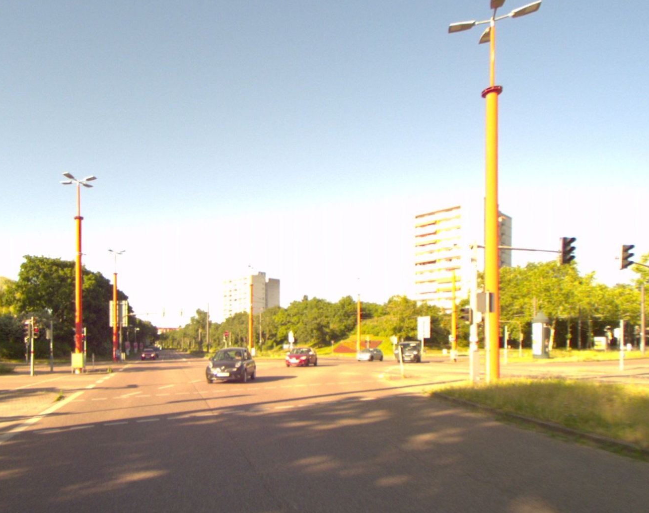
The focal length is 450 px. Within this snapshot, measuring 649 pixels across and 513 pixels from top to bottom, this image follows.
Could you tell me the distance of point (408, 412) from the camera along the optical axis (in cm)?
1052

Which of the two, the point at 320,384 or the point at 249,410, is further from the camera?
the point at 320,384

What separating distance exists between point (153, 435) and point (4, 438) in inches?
116

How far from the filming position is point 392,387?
16.8 meters

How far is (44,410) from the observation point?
416 inches

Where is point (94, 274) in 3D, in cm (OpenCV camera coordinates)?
(-2971, 160, 5421)

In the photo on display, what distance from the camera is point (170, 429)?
26.9 ft

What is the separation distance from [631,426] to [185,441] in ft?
23.0

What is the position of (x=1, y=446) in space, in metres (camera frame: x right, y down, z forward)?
(-5.63, 3.21, 6.43)

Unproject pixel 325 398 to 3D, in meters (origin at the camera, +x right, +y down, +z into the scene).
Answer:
(0.01, 4.10, 13.20)

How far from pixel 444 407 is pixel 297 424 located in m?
4.11

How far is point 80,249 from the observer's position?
27.0 metres

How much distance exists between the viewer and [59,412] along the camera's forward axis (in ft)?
33.1

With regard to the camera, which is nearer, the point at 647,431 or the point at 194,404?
the point at 647,431

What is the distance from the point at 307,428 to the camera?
8.41m

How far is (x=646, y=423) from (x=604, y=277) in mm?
90677

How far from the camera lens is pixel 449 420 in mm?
9616

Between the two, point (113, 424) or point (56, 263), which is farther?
point (56, 263)

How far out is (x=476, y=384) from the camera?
561 inches

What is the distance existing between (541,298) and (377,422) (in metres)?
72.8

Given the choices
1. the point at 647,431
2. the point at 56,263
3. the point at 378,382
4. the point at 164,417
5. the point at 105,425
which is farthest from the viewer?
the point at 56,263

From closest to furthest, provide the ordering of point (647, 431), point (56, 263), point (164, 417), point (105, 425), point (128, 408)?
point (647, 431), point (105, 425), point (164, 417), point (128, 408), point (56, 263)

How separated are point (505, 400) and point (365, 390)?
5.49m
